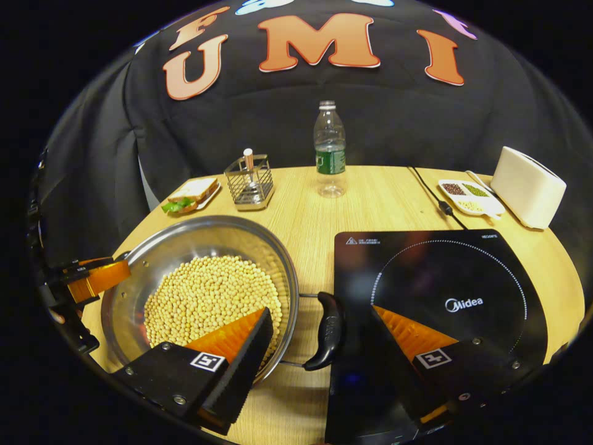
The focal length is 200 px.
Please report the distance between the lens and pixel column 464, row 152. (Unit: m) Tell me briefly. About 0.484 meters.
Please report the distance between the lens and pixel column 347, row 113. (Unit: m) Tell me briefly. About 0.514 meters.
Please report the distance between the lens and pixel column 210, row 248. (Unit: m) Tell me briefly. About 0.282 meters.
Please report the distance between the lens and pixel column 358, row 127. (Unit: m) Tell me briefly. About 0.537 meters.
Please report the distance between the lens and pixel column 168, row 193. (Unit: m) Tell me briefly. About 0.663 meters.
